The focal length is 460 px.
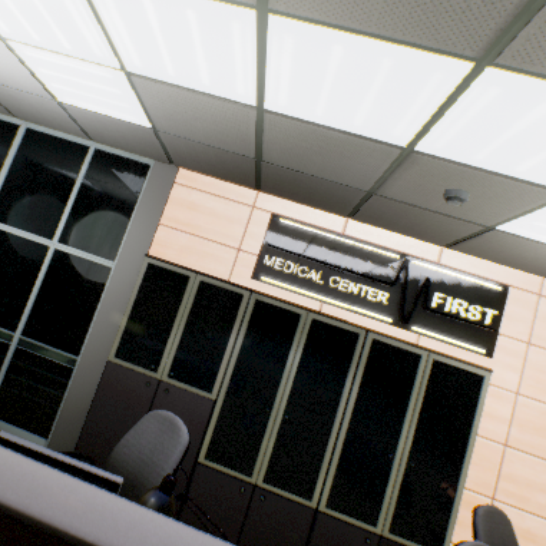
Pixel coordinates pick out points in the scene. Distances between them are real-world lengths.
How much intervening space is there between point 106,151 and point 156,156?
0.69 metres

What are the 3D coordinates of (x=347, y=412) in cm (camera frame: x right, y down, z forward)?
(62, 120, 429)

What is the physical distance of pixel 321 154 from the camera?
351 centimetres

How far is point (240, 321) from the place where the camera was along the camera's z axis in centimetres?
433

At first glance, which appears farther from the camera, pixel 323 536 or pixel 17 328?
pixel 17 328

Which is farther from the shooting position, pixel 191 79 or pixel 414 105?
pixel 191 79

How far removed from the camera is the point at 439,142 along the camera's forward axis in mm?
2851

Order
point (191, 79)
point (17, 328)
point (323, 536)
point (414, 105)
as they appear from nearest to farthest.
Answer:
point (414, 105)
point (191, 79)
point (323, 536)
point (17, 328)

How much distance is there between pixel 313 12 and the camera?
1982mm

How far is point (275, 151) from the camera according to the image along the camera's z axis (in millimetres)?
3706

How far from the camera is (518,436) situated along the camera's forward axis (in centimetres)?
489

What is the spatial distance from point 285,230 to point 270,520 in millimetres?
2709

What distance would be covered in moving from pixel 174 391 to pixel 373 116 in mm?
2920

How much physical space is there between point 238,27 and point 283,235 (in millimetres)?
2855

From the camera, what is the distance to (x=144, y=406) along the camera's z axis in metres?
4.21

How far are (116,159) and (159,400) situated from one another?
2.72 meters

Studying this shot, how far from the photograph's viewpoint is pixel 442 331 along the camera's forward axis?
491 cm

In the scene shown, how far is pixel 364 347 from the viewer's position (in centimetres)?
436

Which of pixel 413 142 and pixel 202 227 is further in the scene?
pixel 202 227

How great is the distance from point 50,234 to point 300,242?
280 centimetres

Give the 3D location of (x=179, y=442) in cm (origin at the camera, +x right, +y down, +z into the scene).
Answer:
(-58, 101, 280)

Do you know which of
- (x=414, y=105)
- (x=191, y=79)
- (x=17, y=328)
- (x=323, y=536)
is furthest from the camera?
(x=17, y=328)

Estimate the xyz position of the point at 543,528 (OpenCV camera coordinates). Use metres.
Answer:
(2.43, 2.31, 4.81)
